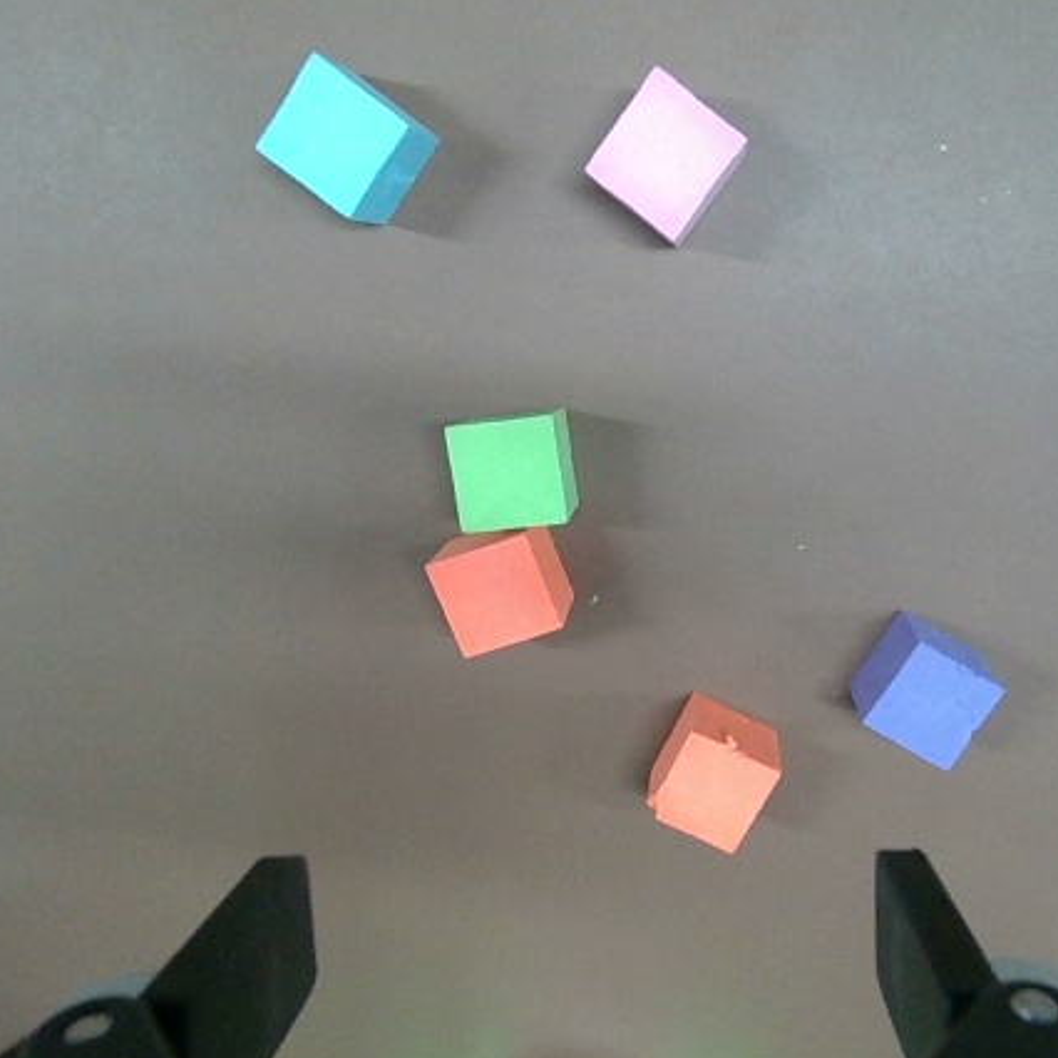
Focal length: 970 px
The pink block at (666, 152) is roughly 6.0 centimetres across.
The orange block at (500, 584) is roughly 7.3 centimetres across.
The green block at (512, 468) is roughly 6.5 centimetres across.
